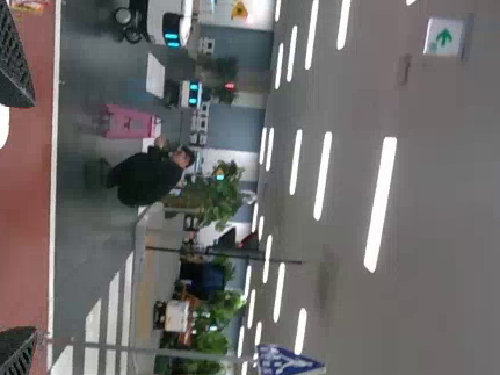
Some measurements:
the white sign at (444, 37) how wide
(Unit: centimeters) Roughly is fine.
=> 24
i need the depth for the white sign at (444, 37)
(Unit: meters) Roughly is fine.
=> 2.99
